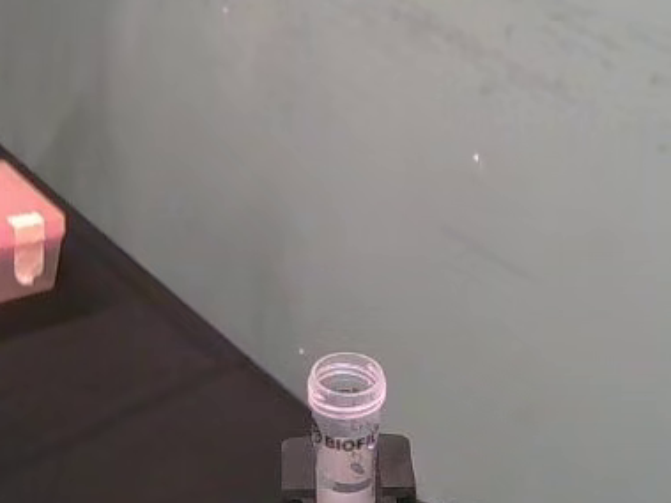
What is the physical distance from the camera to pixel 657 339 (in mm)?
647

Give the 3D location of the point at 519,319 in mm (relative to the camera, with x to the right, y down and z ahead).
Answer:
(189, 69, 729)

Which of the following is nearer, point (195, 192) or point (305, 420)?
point (305, 420)

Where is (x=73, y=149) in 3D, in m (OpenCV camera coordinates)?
(-0.444, -0.173, 1.158)

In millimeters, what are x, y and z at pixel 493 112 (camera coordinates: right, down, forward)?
(155, -138, 685)

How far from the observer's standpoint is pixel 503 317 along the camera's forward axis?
2.424 ft

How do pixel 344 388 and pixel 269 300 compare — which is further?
pixel 269 300

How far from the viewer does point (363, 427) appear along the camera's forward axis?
0.487 ft

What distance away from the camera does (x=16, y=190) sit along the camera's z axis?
1.425ft

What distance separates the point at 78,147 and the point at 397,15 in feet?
2.16

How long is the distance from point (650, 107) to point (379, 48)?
0.931ft

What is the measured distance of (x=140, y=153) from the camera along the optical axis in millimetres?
1042

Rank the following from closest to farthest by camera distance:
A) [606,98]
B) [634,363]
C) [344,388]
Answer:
[344,388] < [606,98] < [634,363]

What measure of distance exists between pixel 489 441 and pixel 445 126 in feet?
1.16

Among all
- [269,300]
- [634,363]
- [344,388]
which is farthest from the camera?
[269,300]

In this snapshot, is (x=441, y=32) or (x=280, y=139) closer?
(x=441, y=32)

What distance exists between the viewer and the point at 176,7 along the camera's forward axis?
91.6 centimetres

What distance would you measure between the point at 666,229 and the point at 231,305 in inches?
23.53

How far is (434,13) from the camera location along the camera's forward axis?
0.69 meters

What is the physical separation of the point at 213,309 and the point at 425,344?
1.194ft

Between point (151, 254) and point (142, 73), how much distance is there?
0.28 meters

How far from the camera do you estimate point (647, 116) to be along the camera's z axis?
59.9cm

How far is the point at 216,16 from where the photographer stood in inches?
34.43
